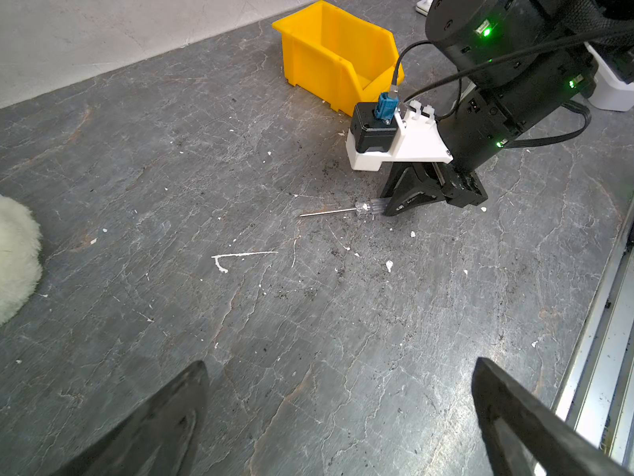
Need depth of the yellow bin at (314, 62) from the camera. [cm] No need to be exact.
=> The camera sees the yellow bin at (314, 62) at a depth of 39 cm.
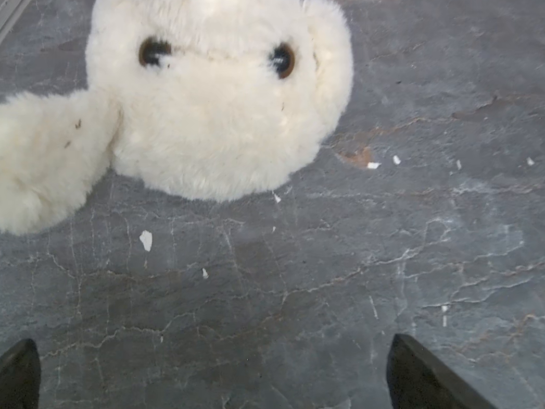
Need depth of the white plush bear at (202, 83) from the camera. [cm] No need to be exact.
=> The camera sees the white plush bear at (202, 83) at a depth of 13 cm.
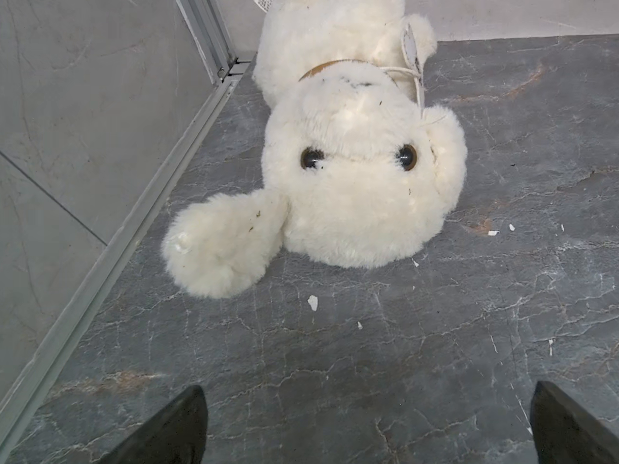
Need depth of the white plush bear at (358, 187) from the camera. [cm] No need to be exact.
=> The camera sees the white plush bear at (358, 187) at a depth of 17 cm.
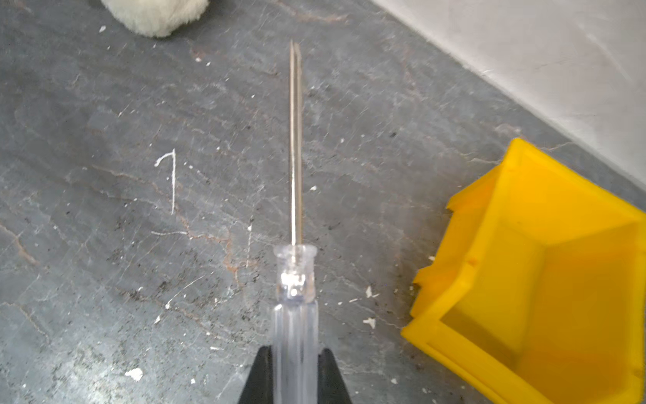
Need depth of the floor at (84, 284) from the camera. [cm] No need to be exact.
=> The camera sees the floor at (84, 284) at a depth of 20 cm.
